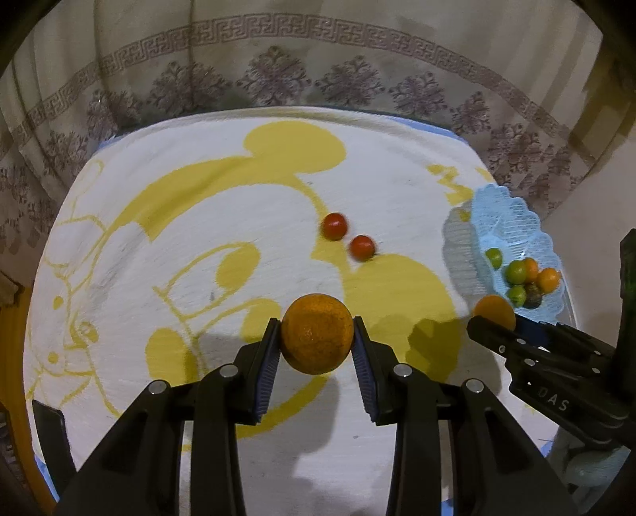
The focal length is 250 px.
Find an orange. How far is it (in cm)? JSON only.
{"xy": [317, 326], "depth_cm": 10.3}
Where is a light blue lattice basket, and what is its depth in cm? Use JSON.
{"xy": [502, 219], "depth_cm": 29.5}
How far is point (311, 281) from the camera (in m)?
0.245
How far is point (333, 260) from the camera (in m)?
0.258
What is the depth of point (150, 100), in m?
0.322
